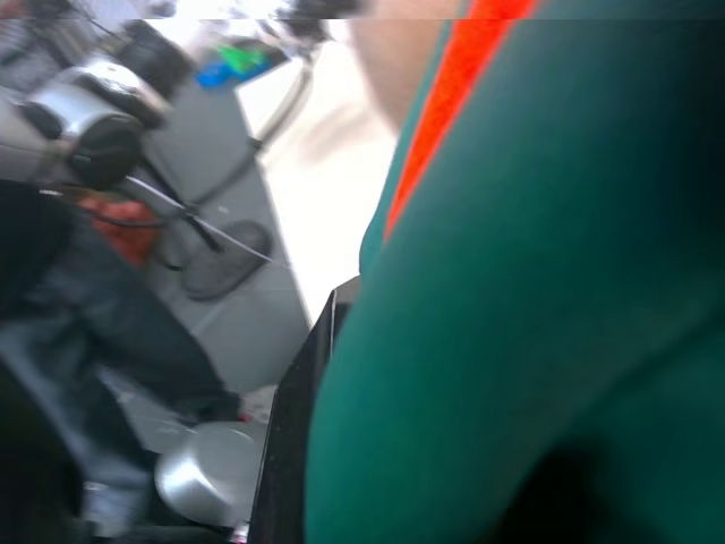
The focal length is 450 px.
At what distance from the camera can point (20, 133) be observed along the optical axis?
297mm

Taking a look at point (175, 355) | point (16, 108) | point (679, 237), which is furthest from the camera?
point (175, 355)

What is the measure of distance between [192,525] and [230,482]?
2.31 inches

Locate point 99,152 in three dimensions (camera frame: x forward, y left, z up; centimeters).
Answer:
(32.3, 18.8, 8.7)

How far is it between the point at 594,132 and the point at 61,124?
1.162ft

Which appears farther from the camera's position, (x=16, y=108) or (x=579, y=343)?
(x=16, y=108)

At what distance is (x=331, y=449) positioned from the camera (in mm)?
60

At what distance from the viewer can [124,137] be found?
0.330 m

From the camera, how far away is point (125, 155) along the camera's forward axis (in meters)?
0.335

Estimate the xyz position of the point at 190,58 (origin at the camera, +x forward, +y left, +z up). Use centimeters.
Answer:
(35.8, 13.4, 17.3)

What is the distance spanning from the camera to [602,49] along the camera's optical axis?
0.054 metres

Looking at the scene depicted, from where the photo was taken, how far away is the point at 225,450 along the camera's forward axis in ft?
1.274

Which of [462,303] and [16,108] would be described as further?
[16,108]

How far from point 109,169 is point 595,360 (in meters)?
0.363

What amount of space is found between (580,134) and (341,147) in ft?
1.276

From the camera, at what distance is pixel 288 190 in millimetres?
424

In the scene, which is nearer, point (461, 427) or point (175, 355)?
point (461, 427)

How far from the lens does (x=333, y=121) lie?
1.544 feet

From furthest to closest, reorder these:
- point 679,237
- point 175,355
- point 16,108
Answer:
point 175,355 → point 16,108 → point 679,237

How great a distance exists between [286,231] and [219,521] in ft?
0.833

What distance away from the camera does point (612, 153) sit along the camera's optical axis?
0.183ft

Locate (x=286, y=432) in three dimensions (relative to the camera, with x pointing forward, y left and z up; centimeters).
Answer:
(7.4, 1.2, -2.7)
